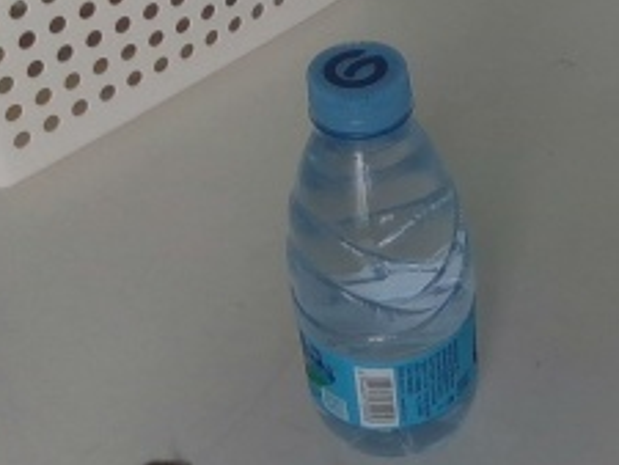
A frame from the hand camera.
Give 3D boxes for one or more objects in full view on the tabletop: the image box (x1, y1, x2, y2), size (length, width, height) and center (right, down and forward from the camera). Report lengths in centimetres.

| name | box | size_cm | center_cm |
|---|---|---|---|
| clear plastic water bottle | [286, 44, 479, 457] | [5.5, 4.6, 15.9] | [2.4, 1.9, 42.8] |

